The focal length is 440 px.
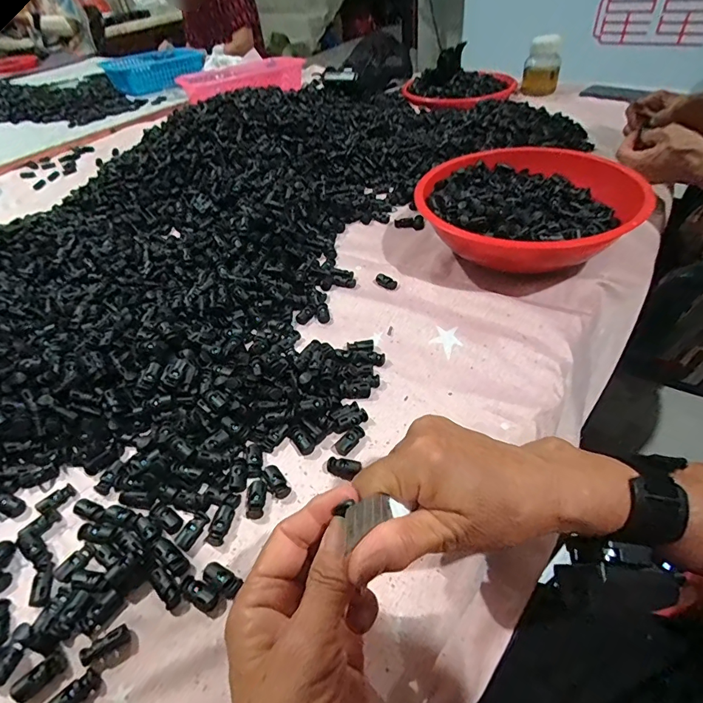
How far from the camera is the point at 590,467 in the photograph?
25.5cm

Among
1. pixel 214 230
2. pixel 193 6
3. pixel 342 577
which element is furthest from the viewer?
pixel 193 6

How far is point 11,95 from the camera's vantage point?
1213 mm

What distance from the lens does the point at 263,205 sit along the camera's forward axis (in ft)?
1.866

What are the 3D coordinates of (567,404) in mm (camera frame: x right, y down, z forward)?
(208, 51, 420)

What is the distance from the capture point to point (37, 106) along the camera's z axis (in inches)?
45.62

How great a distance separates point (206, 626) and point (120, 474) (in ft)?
0.472

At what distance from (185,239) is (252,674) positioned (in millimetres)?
527

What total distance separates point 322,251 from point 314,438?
11.53 inches

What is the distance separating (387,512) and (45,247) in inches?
24.25

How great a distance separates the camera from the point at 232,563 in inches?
12.10

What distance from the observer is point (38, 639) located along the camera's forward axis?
27.1 cm

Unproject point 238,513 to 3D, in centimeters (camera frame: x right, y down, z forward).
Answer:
(-8.7, 12.4, 33.4)

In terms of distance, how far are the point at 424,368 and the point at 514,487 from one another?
0.197 metres

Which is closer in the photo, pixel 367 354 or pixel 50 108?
pixel 367 354

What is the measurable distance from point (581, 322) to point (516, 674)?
312mm

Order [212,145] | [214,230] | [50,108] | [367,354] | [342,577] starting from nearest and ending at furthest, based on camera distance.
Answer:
[342,577], [367,354], [214,230], [212,145], [50,108]

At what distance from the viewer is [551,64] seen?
890mm

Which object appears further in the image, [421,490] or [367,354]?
[367,354]

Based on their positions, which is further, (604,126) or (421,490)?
(604,126)

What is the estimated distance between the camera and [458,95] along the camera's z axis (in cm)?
92.9

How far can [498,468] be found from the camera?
0.787ft

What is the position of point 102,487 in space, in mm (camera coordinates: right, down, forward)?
(-201, 110, 353)
